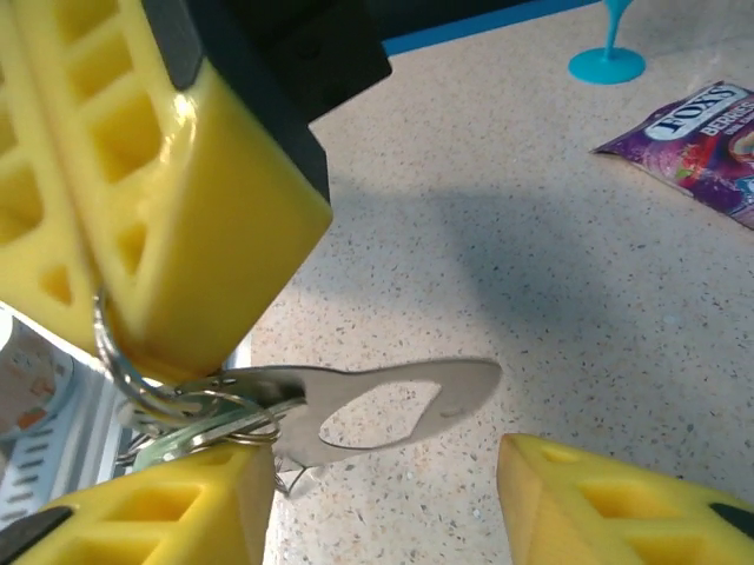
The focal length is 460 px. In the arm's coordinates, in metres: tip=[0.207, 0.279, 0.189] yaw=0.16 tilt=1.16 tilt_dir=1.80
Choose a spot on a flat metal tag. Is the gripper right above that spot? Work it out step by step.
Flat metal tag: at (401, 401)
Going straight down, the gripper lands: below the picture
Gap right in the picture: about -0.017 m
Gap up in the picture: about 0.099 m
Picture right, in the arm's axes = (cos(yaw), sin(yaw)) = (cos(0.16), sin(0.16)) = (0.987, 0.159)
Picture up, in the arm's axes = (-sin(yaw), cos(yaw)) = (-0.159, 0.987)
Move = gap right * picture right + gap up * picture up = -0.017 * (0.987, 0.159) + 0.099 * (-0.159, 0.987) = (-0.033, 0.095) m
Goal = tip + move = (0.207, 0.279) + (-0.033, 0.095) = (0.174, 0.374) m
Length of the move = sqrt((-0.033)^2 + 0.095^2) = 0.101 m
Lined up (within 0.02 m)? 0.101 >= 0.02, so no
